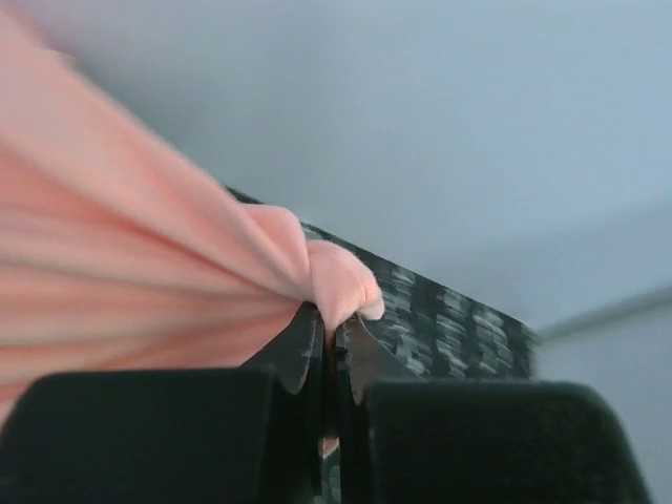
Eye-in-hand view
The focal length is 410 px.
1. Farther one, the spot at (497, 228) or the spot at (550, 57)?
The spot at (497, 228)
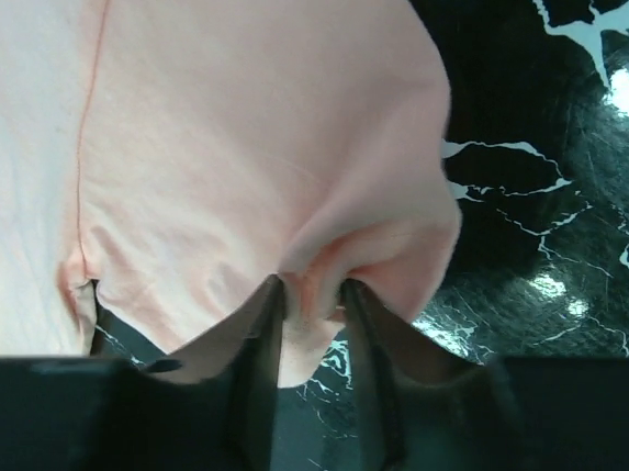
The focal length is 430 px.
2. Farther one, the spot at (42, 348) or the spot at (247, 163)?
The spot at (42, 348)
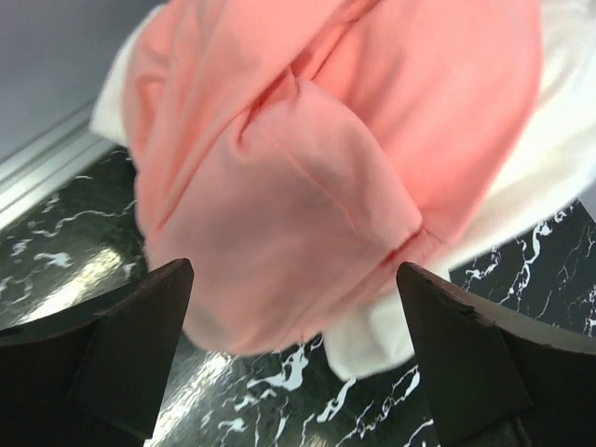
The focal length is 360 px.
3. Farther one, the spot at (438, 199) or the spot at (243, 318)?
The spot at (243, 318)
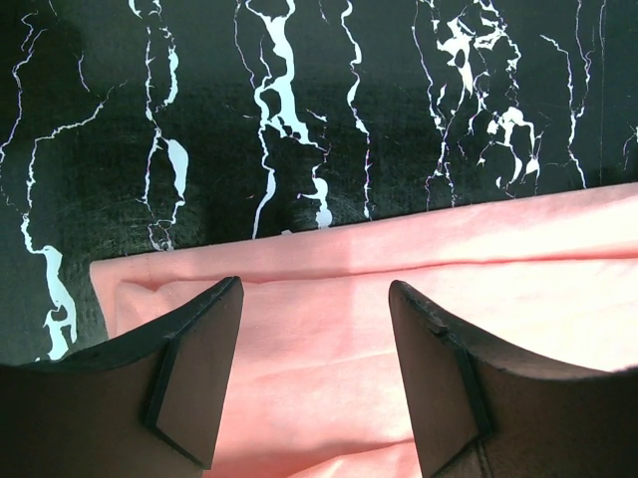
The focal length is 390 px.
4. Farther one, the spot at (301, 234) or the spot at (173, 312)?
The spot at (301, 234)
